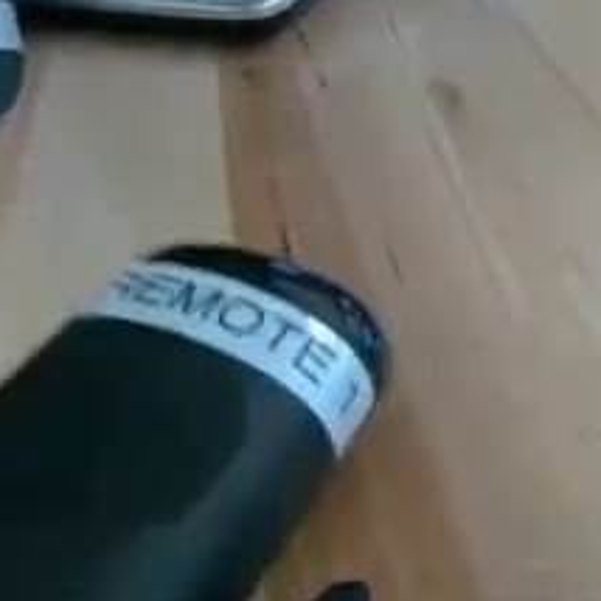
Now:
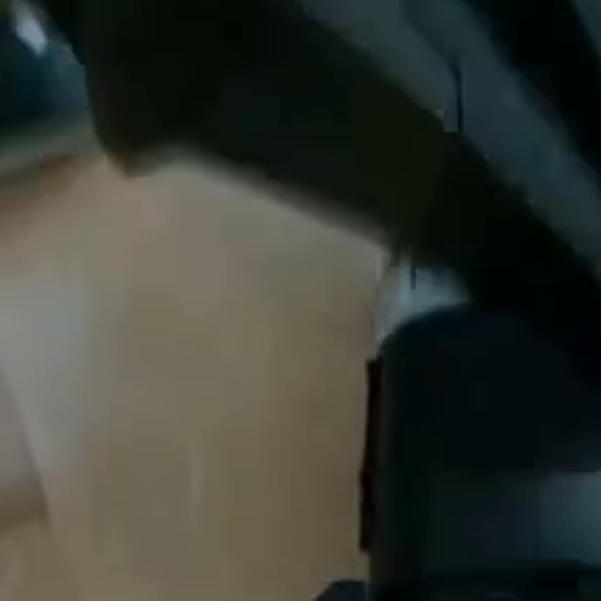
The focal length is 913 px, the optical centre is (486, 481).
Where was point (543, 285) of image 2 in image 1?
moved
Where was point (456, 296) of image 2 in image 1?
moved
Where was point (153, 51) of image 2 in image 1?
moved
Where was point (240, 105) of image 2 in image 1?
moved
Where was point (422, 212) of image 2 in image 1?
moved
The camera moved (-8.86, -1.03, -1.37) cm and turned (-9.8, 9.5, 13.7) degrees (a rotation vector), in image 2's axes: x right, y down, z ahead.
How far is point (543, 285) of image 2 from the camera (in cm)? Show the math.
Same point in image 1: it moved, so can't triangulate
Depth by eye ≈ 10.9 cm
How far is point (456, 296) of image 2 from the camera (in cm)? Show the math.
Same point in image 1: it moved, so can't triangulate
Depth by eye ≈ 11.6 cm
